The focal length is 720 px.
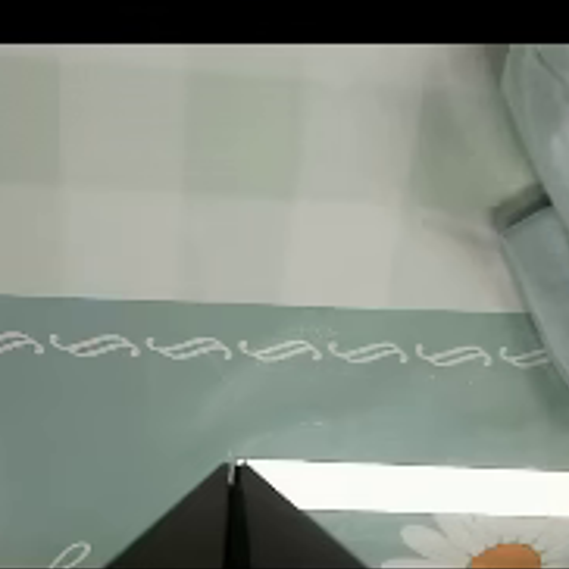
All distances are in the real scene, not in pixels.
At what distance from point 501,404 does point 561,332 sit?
45mm

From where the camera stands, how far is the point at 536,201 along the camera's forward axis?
0.29 metres

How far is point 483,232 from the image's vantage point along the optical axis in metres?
0.29

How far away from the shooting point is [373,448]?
1.065ft

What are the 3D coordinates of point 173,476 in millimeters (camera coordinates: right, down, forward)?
(-49, 85, 310)

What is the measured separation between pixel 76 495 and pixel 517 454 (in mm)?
204

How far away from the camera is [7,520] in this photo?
0.990ft

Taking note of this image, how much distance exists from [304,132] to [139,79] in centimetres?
6.2

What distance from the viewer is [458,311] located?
307 millimetres

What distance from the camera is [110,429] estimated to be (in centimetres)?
29.6

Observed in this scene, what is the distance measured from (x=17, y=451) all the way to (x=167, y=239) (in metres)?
0.11

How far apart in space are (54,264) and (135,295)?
3.3 centimetres

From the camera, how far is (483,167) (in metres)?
0.28

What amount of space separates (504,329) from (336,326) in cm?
7.4

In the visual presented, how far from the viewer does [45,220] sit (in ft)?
0.85

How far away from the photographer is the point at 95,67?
244mm

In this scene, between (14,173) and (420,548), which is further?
(420,548)

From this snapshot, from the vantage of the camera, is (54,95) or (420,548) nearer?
(54,95)

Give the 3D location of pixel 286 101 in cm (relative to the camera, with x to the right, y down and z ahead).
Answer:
(0.0, -6.5, 26.1)

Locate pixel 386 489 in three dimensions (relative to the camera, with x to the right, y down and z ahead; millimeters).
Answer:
(48, 96, 334)
